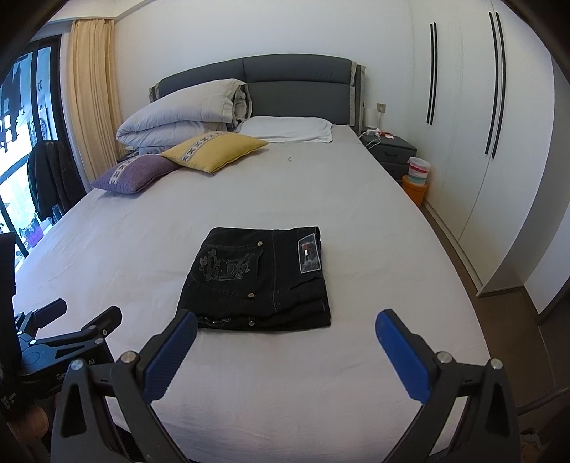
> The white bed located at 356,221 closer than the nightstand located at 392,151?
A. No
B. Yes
B. Yes
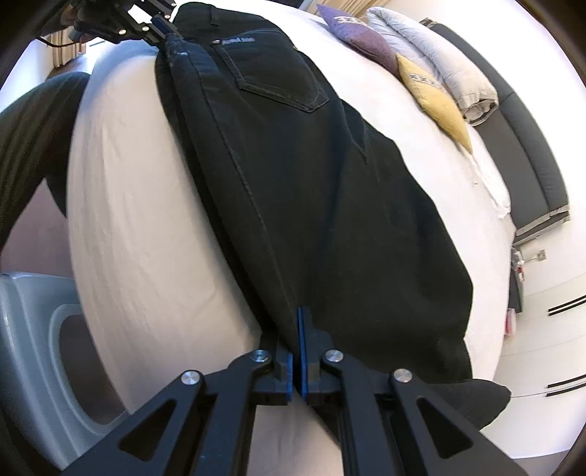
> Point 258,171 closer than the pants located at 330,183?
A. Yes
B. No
A. Yes
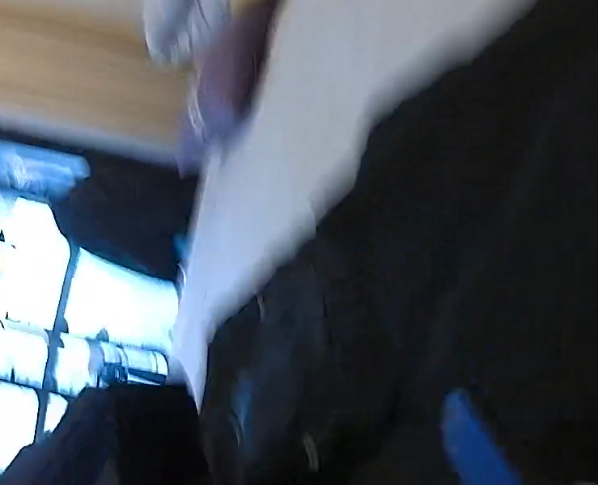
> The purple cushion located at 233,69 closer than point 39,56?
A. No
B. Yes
B. Yes
